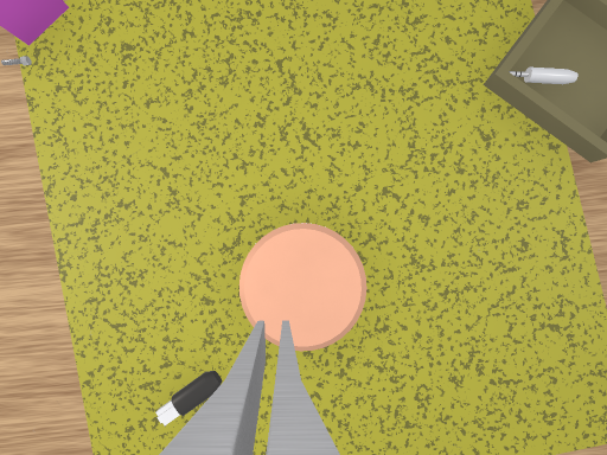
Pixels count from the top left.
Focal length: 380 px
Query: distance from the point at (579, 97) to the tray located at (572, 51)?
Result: 35 millimeters.
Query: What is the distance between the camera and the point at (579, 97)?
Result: 283 millimeters.
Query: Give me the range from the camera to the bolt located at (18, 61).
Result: 291 millimeters.
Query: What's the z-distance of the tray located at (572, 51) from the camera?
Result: 285 millimeters.
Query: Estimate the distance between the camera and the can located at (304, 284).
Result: 250 millimeters.
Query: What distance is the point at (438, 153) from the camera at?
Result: 287 millimeters.
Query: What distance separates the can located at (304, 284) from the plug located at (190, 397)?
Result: 117 millimeters.
